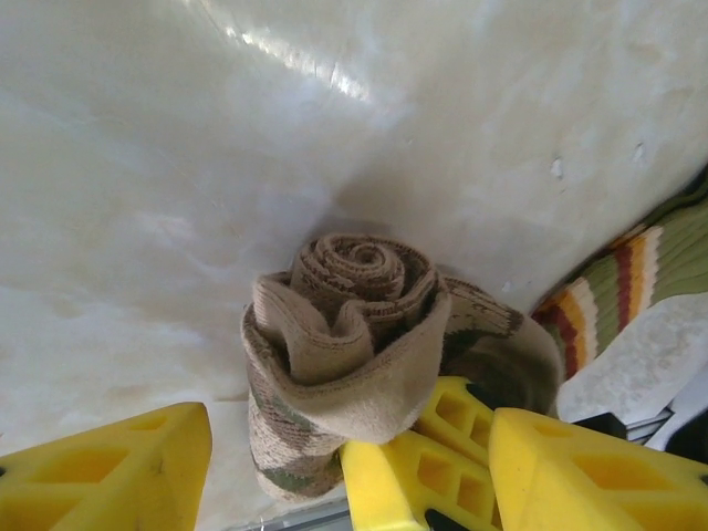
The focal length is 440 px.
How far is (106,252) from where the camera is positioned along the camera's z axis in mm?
100

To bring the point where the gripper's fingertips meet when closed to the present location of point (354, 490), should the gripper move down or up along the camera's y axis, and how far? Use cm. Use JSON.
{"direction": "down", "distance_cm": 3.6}

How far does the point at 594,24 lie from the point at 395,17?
2.88 inches

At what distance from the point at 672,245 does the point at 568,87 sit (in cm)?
13.9

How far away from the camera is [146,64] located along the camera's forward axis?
0.083 meters

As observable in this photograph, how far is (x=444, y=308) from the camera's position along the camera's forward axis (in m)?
0.112

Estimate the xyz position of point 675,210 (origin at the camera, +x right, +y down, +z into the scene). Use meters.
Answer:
(0.164, -0.029, 0.215)

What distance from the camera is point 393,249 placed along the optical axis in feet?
0.403

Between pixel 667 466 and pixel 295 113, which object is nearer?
pixel 667 466

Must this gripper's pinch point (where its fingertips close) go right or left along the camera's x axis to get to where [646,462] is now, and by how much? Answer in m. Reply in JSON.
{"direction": "right", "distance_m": 0.047}

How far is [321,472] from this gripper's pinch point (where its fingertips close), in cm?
5.4

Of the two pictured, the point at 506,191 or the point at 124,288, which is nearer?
the point at 124,288

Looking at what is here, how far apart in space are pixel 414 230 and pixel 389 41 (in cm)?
5.9

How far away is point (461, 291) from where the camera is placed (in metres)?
0.153

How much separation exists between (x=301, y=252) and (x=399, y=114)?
46 mm

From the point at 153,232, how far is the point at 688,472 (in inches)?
4.37

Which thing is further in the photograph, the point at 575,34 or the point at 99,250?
the point at 575,34

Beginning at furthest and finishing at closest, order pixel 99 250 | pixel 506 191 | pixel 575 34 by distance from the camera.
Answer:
pixel 506 191 > pixel 575 34 > pixel 99 250

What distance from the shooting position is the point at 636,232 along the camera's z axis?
0.213 m

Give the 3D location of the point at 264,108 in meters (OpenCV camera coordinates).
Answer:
(-0.019, -0.036, 0.099)

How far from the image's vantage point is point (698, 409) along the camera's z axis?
54.3 cm

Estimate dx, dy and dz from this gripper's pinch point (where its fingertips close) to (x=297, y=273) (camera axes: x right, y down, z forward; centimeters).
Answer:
(-1.4, -3.3, 2.2)

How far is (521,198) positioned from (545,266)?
0.166 feet

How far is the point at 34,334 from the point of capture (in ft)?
0.334

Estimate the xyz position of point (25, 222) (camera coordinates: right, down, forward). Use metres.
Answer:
(-0.066, -0.010, 0.088)

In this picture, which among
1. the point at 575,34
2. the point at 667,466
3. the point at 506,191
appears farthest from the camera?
the point at 506,191

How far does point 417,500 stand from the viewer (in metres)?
0.119
